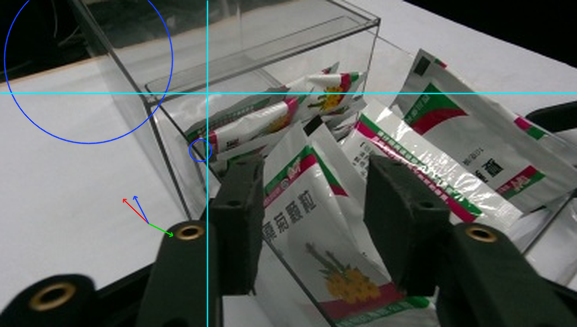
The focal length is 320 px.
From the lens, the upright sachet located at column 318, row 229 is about 10.8 cm away.
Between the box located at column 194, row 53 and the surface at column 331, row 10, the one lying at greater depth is the box located at column 194, row 53.
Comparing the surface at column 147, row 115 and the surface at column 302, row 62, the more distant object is the surface at column 302, row 62.
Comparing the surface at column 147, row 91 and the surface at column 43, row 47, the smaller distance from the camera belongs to the surface at column 147, row 91.
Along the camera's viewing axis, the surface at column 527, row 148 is 13.8 cm out.
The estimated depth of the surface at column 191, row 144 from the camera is 13.5 cm.
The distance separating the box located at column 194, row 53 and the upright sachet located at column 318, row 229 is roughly 28.9 cm.
